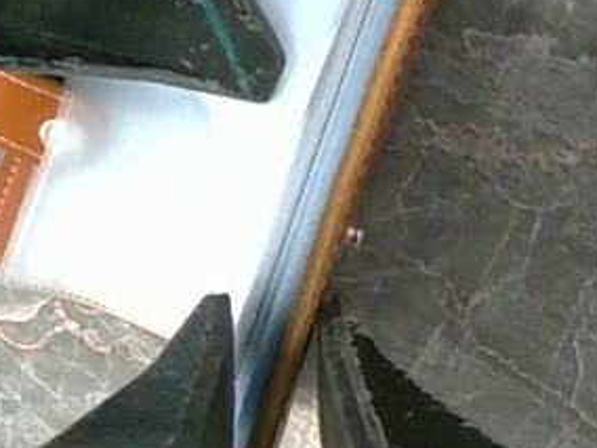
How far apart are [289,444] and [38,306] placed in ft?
0.280

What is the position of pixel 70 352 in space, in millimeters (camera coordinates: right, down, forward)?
(-62, 34, 244)

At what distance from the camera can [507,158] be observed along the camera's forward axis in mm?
192

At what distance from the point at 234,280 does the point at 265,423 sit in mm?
66

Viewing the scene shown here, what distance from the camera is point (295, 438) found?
0.210 m

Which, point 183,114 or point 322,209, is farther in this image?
point 183,114

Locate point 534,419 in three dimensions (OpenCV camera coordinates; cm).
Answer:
(4.8, 4.0, 18.5)

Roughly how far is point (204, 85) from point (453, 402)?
0.282 ft

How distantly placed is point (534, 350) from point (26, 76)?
12.1 centimetres

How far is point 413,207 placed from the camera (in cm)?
20.1

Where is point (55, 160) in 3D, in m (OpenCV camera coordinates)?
(-0.054, -0.014, 0.202)

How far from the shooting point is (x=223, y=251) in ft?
0.665

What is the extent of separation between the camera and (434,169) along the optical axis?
7.85 inches

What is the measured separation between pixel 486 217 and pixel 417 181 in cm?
1.8

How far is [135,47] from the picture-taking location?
7.38 inches

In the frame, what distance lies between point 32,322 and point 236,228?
8.2cm

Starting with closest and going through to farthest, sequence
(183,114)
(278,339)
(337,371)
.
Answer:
(337,371) < (278,339) < (183,114)

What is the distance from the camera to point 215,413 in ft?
0.347

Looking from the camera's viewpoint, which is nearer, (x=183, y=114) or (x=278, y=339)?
(x=278, y=339)

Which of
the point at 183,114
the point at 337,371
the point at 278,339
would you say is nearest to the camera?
the point at 337,371

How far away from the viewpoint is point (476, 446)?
8.7 cm

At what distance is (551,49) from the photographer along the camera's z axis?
18.9 centimetres
